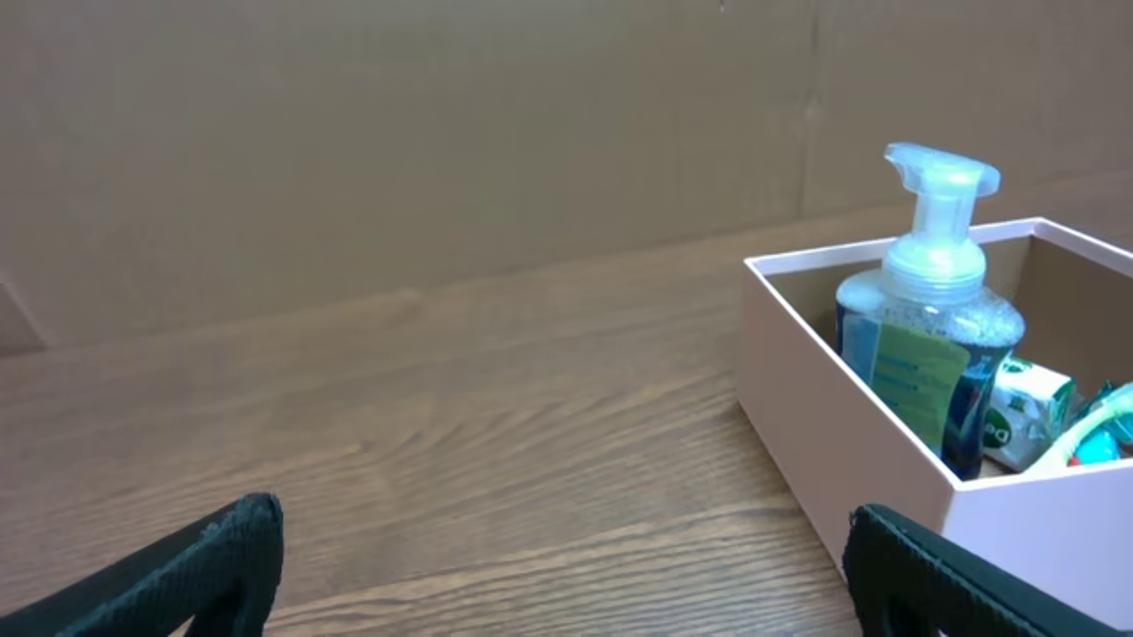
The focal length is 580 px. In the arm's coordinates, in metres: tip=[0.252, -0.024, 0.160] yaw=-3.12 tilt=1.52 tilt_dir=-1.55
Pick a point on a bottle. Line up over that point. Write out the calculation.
Bottle: at (930, 330)
Going straight down, the gripper lands: below the picture
Offset right in the picture ≈ 0.162 m
Offset up in the picture ≈ 0.163 m
Picture right, in the arm's axes = (cos(yaw), sin(yaw)) = (cos(-3.12), sin(-3.12)) = (-1.000, -0.022)
Picture up, in the arm's axes = (-sin(yaw), cos(yaw)) = (0.022, -1.000)
Move = offset right × picture right + offset up × picture up = 0.162 × (-1.000, -0.022) + 0.163 × (0.022, -1.000) = (-0.158, -0.167) m
Target = tip + move = (0.252, -0.024) + (-0.158, -0.167) = (0.094, -0.191) m
Length of the move = √((-0.158)² + (-0.167)²) = 0.230 m
Lined up to begin with (within 0.02 m)? 0.230 ≥ 0.02, so no
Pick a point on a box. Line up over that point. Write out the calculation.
Box: at (1045, 524)
Going straight down, the gripper lands: below the picture
Offset right in the picture ≈ 0.149 m
Offset up in the picture ≈ 0.065 m
Picture right, in the arm's axes = (cos(yaw), sin(yaw)) = (cos(-3.12), sin(-3.12)) = (-1.000, -0.022)
Picture up, in the arm's axes = (-sin(yaw), cos(yaw)) = (0.022, -1.000)
Move = offset right × picture right + offset up × picture up = 0.149 × (-1.000, -0.022) + 0.065 × (0.022, -1.000) = (-0.148, -0.068) m
Target = tip + move = (0.252, -0.024) + (-0.148, -0.068) = (0.104, -0.092) m
Length of the move = √((-0.148)² + (-0.068)²) = 0.163 m
Lined up to begin with (within 0.02 m)? 0.163 ≥ 0.02, so no
